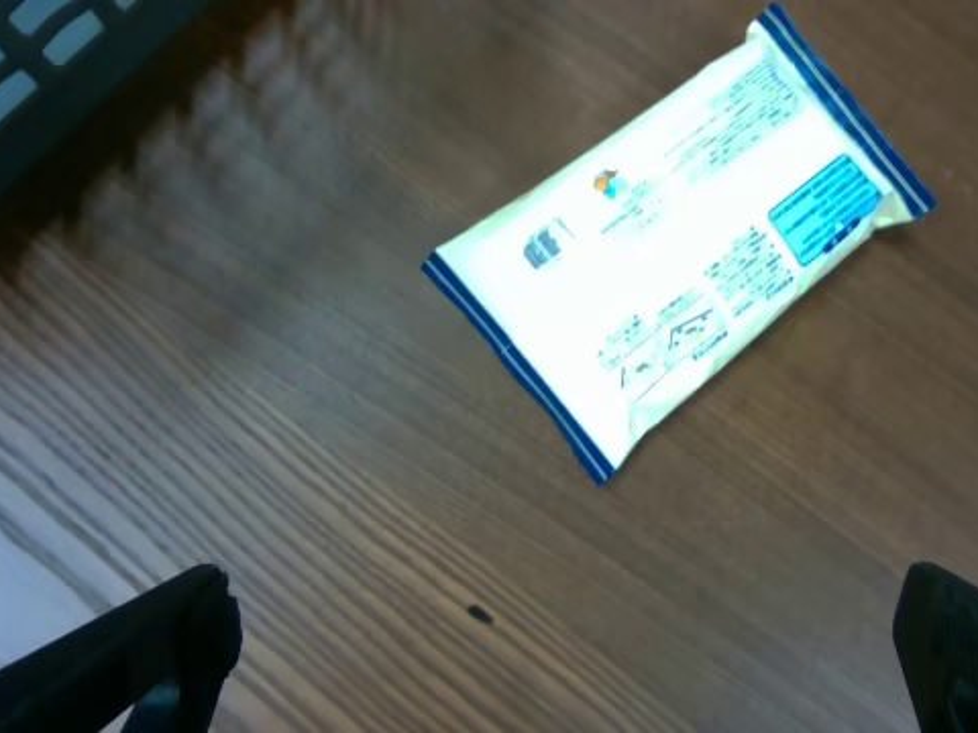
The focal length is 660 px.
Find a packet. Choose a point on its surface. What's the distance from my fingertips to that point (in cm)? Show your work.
Where the fingertips would meet: at (559, 602), depth ≈ 9.5 cm
Packet: at (632, 271), depth ≈ 32.6 cm
Forward = object depth − fingertip depth = 32.6 − 9.5 = 23.1 cm
Right of the fingertips ≈ 3.4 cm
Down from the fingertips ≈ -8.2 cm
Distance = √(forward² + right² + down²) = √(23.1² + 3.4² + (-8.2)²) = 24.7 cm
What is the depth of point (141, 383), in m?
0.31
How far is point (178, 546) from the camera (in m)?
0.30
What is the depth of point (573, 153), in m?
0.36
